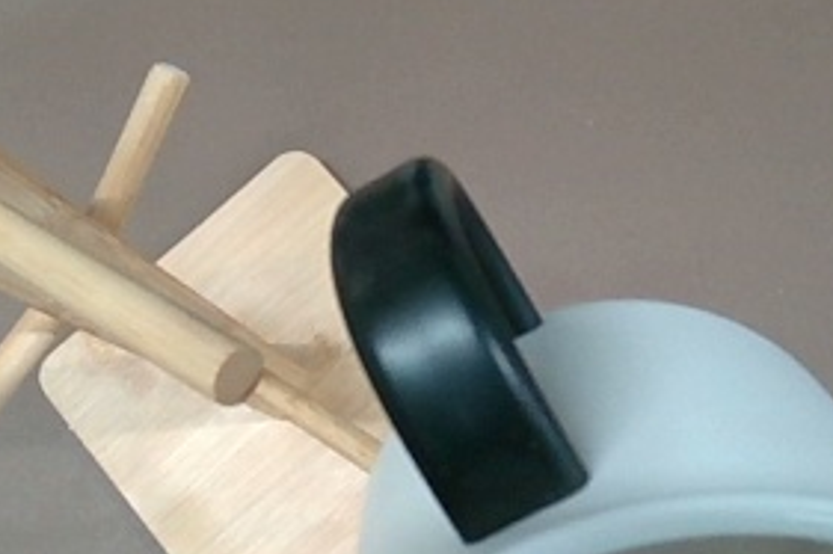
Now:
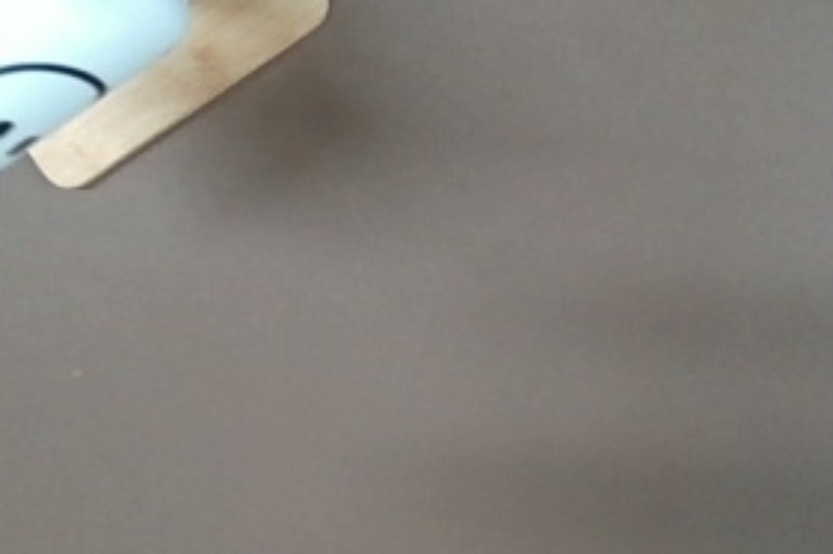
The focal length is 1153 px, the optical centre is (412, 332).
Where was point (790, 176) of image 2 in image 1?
out of view
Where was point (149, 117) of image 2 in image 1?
[339, 552]
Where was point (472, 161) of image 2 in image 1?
out of view
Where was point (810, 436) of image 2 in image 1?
out of view
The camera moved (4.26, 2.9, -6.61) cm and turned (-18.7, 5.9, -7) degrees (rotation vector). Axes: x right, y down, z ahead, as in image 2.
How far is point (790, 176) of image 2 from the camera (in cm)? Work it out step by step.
In image 1: out of view, so can't triangulate
Depth by eye ≈ 54.9 cm
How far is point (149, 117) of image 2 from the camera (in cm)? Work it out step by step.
In image 1: (339, 552)
Lens distortion: small
With the camera's turn undone = (339, 552) rotated by (18.7, -5.9, 7) degrees = (215, 155)
Shift in x = 215 − 149 = 66 px
Pixels from centre = 215 − 412 = -197 px
Depth = (focal length × move right − pixels from centre × move ahead) ÷ shift = (1153 × 4.26 − (-197) × (-6.61)) ÷ 66 = (4911.78 − 1302.17) ÷ 66 = 3609.61 ÷ 66 = 54.7 cm
